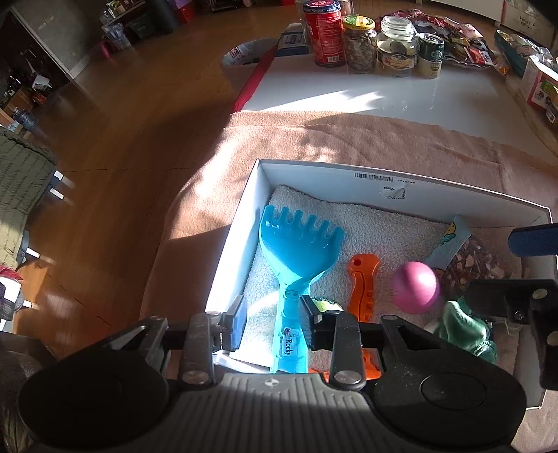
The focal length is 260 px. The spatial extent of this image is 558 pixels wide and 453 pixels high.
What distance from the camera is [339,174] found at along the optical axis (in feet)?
0.781

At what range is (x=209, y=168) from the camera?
1.328 ft

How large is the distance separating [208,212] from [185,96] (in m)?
1.077

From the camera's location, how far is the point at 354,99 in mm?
402

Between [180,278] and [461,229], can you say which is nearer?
[461,229]

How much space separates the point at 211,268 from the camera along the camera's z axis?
33.8 centimetres

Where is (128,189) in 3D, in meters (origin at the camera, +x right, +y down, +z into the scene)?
(-0.633, -0.228, 0.984)

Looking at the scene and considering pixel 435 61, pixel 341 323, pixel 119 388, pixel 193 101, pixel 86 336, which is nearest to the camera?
pixel 119 388

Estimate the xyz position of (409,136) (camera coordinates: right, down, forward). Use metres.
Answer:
(0.212, -0.165, 0.345)

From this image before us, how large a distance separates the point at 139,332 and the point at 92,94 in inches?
102.34

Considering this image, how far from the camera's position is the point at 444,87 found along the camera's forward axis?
0.368 metres

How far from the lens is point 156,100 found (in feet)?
3.883

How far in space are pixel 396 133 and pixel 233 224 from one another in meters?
0.304

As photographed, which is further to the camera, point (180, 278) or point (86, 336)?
point (86, 336)

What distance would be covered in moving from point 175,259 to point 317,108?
0.347 meters

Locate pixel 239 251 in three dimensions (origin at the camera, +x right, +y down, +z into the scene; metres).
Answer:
(-0.033, 0.009, 0.241)

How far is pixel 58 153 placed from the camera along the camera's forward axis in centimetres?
140.3

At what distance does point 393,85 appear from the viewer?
39.6 centimetres

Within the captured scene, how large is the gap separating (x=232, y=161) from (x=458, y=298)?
367 millimetres

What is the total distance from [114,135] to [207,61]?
0.685m

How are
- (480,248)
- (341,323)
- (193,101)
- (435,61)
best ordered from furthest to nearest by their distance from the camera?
(193,101), (435,61), (480,248), (341,323)

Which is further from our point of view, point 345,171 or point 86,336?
point 86,336

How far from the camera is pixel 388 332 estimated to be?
0.081 m
